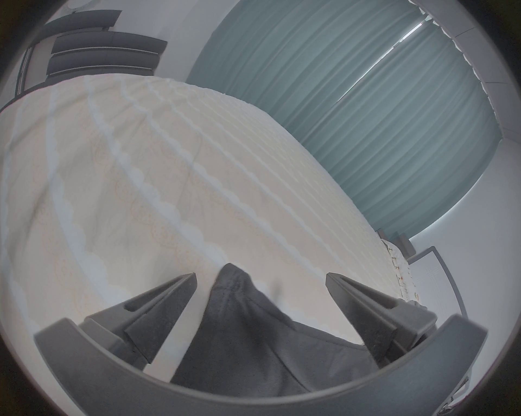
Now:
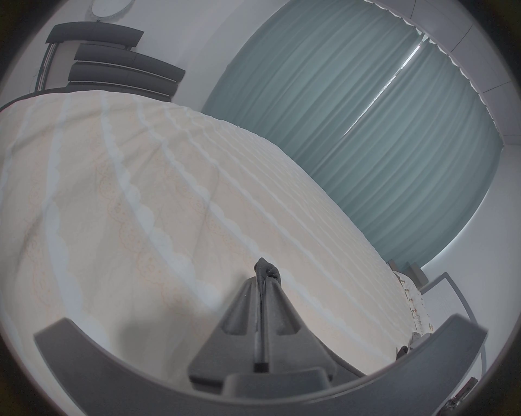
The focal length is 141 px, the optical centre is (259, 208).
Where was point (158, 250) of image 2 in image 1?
[148, 199]
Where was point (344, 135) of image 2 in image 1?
[337, 102]
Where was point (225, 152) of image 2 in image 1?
[208, 119]
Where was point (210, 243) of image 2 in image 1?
[193, 194]
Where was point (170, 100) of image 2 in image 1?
[153, 73]
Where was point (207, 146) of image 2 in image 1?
[191, 113]
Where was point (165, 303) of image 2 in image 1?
[155, 239]
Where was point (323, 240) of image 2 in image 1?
[306, 200]
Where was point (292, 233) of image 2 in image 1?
[273, 190]
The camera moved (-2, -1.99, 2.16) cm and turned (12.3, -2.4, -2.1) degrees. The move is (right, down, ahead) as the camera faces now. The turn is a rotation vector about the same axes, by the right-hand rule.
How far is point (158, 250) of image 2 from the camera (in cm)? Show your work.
Same point in image 1: (148, 199)
Lens distortion: too large to triangulate
Depth by eye: about 9.0 cm
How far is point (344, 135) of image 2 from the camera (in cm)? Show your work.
Same point in image 1: (337, 102)
Lens distortion: too large to triangulate
Depth by eye: about 105.9 cm
